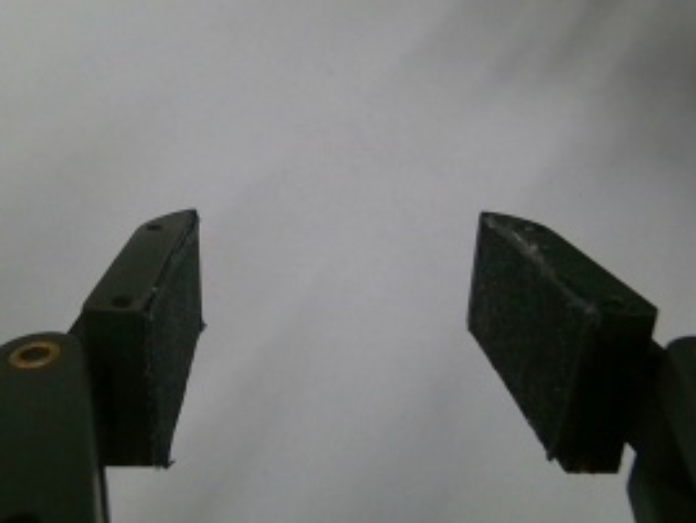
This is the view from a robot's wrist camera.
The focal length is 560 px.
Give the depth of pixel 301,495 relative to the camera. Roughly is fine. About 16 cm
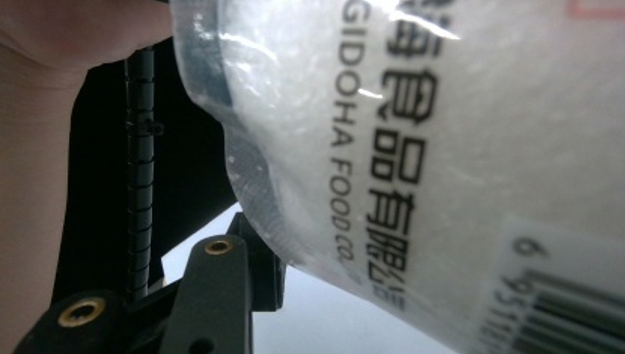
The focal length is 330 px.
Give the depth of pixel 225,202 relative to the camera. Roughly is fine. About 41 cm
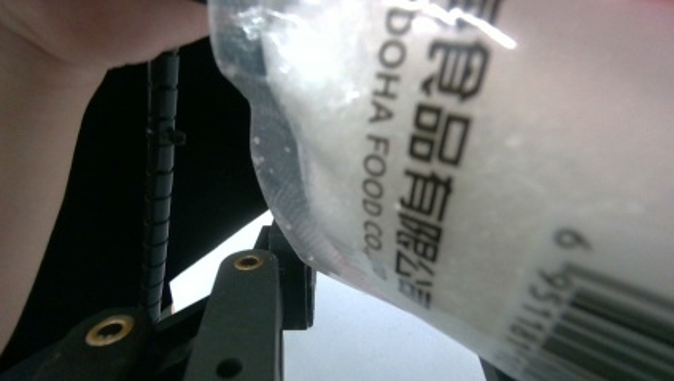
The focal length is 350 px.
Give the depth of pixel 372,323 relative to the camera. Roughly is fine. About 26 cm
